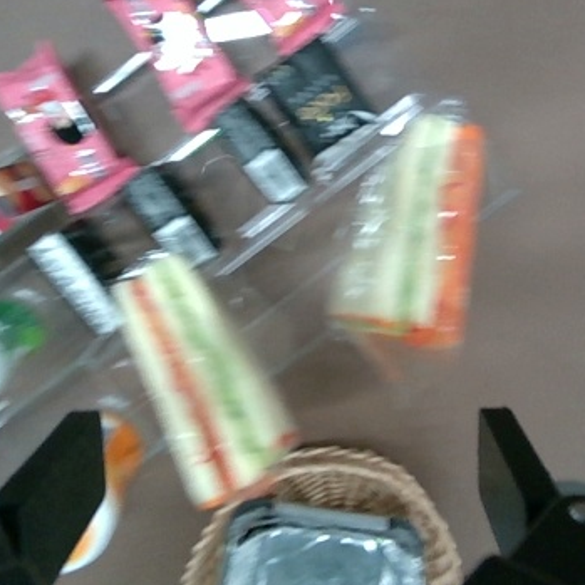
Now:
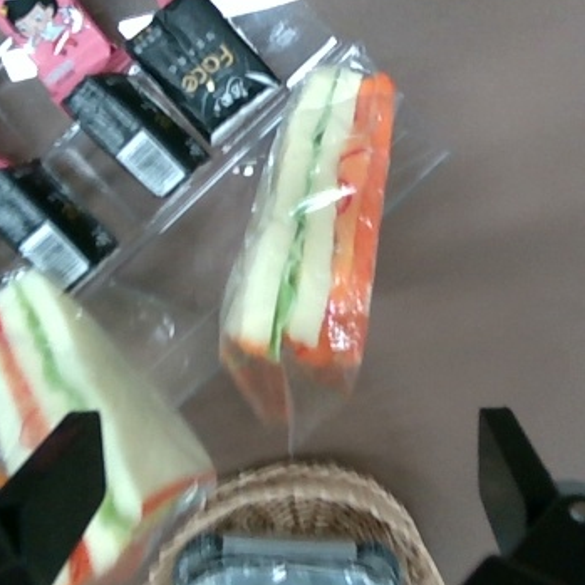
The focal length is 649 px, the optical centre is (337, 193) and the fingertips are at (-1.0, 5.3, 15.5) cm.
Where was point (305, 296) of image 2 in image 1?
[421, 290]
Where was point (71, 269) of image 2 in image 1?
[200, 254]
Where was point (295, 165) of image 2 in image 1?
[407, 190]
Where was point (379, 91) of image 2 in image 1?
[472, 137]
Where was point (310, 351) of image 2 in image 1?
[426, 331]
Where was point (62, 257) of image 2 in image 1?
[194, 243]
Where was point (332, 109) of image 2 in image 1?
[434, 149]
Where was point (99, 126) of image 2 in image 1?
[238, 141]
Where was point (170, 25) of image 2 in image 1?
[298, 66]
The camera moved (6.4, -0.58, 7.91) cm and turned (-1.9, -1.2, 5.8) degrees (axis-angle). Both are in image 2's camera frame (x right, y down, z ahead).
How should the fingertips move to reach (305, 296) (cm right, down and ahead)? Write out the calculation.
In image 1: (421, 290)
Lens distortion: small
With the camera's turn undone = (421, 290) rotated by (1.9, 1.2, -5.8) degrees = (443, 259)
Shift in x = 443 - 305 = 138 px
Pixels from centre = 443 - 337 = 106 px
Depth = (focal length * move right - pixels from centre * move ahead) / shift = (649 * 6.4 - 106 * 7.91) / 138 = (4153.6 - 838.46) / 138 = 3315.14 / 138 = 24.0 cm
Right of the camera = (x - centre x) * depth / focal length = (305 - 337) * 24.0 / 649 = -1.2 cm
Down from the camera = (y - centre y) * depth / focal length = (296 - 193) * 24.0 / 649 = 3.8 cm
Offset = (right, down, depth) - fingertips = (-1.2, 3.8, 24.0) - (-1.0, 5.3, 15.5) = (-0.2, -1.5, 8.5) cm
Would closing now pinch that exact spot? no
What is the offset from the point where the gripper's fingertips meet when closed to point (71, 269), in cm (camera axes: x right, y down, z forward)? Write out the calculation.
In image 1: (200, 254)
Lens distortion: small
With the camera's turn undone = (200, 254) rotated by (1.9, 1.2, -5.8) degrees = (220, 245)
Shift in x = 220 - 71 = 149 px
Pixels from centre = 220 - 337 = -117 px
Depth = (focal length * move right - pixels from centre * move ahead) / shift = (649 * 6.4 - (-117) * 7.91) / 149 = (4153.6 - (-925.47)) / 149 = 5079.07 / 149 = 34.1 cm
Right of the camera = (x - centre x) * depth / focal length = (71 - 337) * 34.1 / 649 = -14.0 cm
Down from the camera = (y - centre y) * depth / focal length = (269 - 193) * 34.1 / 649 = 4.0 cm
Offset = (right, down, depth) - fingertips = (-14.0, 4.0, 34.1) - (-1.0, 5.3, 15.5) = (-13.0, -1.3, 18.6) cm
Would closing now pinch that exact spot? no
